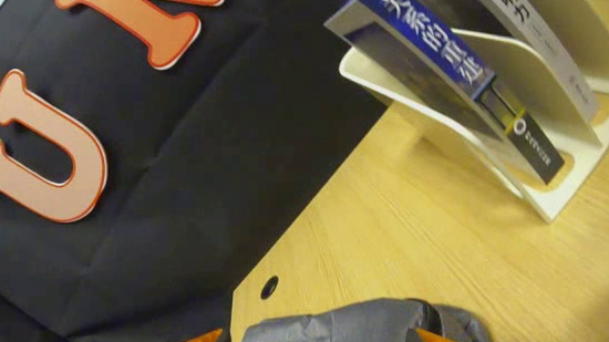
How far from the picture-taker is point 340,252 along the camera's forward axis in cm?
50.2

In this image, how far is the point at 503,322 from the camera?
0.714 ft

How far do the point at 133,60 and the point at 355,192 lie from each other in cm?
48.4

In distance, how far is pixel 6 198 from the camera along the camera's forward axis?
61.1 centimetres

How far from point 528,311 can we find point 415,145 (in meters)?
0.367

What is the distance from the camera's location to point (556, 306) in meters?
0.189

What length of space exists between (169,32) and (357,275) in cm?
54.3

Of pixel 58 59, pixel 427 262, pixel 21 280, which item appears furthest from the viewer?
pixel 21 280

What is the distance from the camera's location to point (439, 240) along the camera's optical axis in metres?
0.352

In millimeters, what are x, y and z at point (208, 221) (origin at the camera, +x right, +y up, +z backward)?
(-202, -120, -718)

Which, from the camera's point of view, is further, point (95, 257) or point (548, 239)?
point (95, 257)

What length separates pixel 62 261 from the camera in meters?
0.684

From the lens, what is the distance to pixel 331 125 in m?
0.701

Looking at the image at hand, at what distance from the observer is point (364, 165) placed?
64.7cm

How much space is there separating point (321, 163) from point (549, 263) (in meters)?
0.536

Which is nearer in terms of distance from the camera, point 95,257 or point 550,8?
point 550,8

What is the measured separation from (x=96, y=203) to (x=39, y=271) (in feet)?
1.042

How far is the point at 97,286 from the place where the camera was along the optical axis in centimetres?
71.8

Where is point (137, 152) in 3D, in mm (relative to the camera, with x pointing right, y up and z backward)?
(-322, 45, -633)

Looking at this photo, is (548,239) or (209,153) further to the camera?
(209,153)

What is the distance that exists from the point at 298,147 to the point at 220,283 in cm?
40.4

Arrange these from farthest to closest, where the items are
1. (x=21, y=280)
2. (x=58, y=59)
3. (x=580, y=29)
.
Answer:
(x=21, y=280) > (x=58, y=59) > (x=580, y=29)

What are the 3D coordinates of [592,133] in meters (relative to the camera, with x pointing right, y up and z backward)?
(0.241, 0.040, -0.223)
